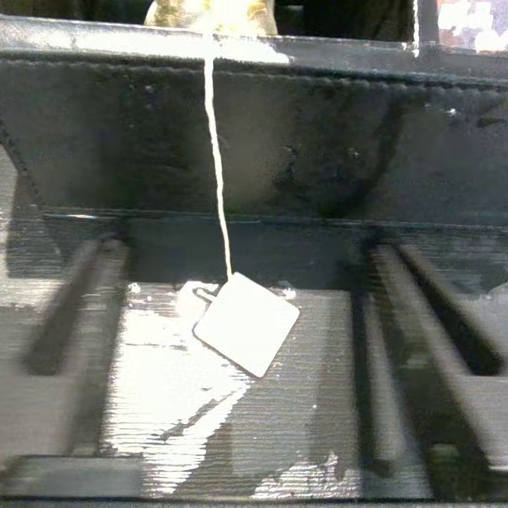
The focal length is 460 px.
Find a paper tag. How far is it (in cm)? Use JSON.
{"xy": [244, 327], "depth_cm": 12.1}
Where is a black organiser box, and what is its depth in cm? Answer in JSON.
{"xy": [379, 131], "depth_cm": 9.4}
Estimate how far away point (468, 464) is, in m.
0.115
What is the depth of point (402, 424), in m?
0.117
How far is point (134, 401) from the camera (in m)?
0.113
